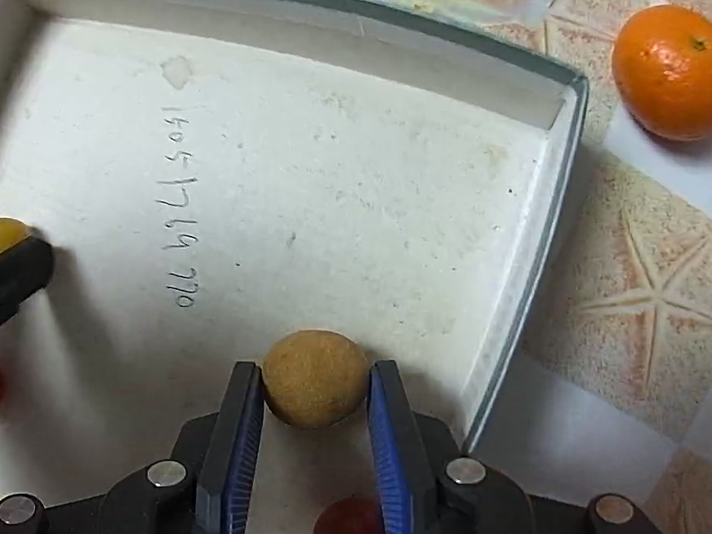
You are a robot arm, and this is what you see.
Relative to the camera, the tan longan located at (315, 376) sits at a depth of 11.2 centimetres.
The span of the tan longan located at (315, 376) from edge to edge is 2.5 centimetres.
